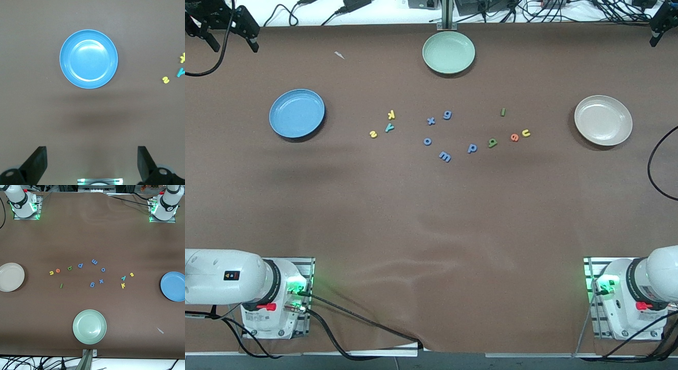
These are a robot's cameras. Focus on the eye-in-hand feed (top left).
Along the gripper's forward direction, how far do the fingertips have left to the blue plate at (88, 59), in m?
Close to 0.388 meters.
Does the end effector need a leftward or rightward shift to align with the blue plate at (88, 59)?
Looks like left.
